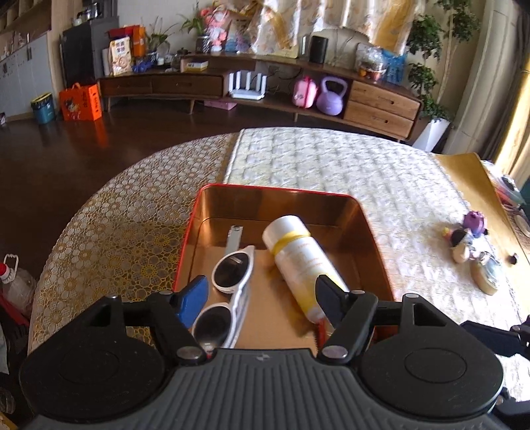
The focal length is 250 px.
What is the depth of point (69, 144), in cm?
136.5
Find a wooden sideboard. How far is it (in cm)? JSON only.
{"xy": [383, 108], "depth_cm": 138.0}
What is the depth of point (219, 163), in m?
0.412
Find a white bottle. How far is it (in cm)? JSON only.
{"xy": [300, 260], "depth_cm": 21.9}
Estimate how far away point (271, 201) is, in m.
0.279
